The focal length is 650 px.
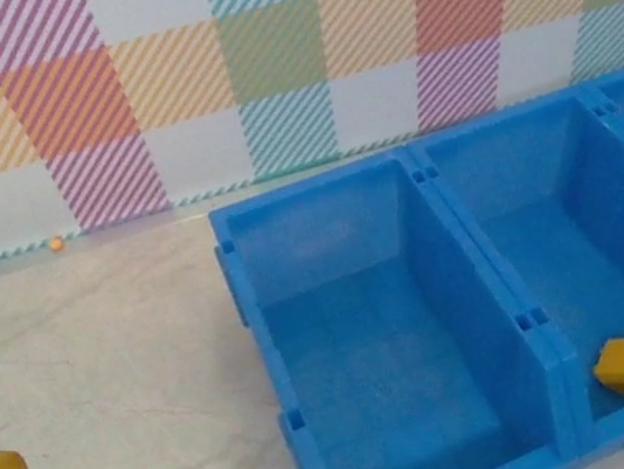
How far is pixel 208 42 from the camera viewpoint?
53.6 cm

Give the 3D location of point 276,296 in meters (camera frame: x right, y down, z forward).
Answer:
(-0.028, 0.050, 0.525)

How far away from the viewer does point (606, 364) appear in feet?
1.450

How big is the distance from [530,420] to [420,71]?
0.353 metres

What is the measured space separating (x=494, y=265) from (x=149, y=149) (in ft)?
1.110

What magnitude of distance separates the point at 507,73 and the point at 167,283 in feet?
1.284

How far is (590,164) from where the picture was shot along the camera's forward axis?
499 mm

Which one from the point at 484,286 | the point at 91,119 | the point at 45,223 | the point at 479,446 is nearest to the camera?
the point at 484,286

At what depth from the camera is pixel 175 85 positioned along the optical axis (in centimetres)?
55.4

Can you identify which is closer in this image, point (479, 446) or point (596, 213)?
point (479, 446)

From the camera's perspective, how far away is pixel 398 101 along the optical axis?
63.4 cm

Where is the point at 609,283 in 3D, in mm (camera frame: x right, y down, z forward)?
(237, 39, 501)

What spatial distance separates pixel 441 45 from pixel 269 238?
0.871 ft

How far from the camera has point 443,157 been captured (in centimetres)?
48.4

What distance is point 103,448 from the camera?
474mm

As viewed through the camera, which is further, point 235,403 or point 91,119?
point 91,119

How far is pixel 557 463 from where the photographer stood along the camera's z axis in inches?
14.50

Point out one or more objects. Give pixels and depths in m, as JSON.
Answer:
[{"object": "rectangular blue plastic bin", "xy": [543, 345], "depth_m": 0.357}]
